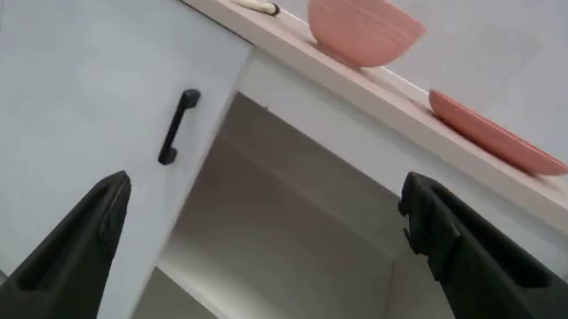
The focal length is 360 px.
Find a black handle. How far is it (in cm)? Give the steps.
Pixel: (189, 99)
Endpoints: (163, 163), (193, 89)
Size in pixels = √((193 - 163)² + (163 - 89)²) = 80 px
Actual size ≈ 9.4 cm
Depth = focal length × actual size / size in pixels = 360 × 9.4 / 80 = 42.3 cm
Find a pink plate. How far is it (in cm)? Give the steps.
Pixel: (472, 125)
Endpoints: (429, 100), (556, 174)
Size in pixels = √((556 - 429)² + (174 - 100)²) = 147 px
Actual size ≈ 13.7 cm
Depth = focal length × actual size / size in pixels = 360 × 13.7 / 147 = 33.6 cm
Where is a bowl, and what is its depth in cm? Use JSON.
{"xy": [364, 31], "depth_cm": 36.4}
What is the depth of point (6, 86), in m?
0.570
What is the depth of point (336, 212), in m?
0.860
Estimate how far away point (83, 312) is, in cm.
8.5
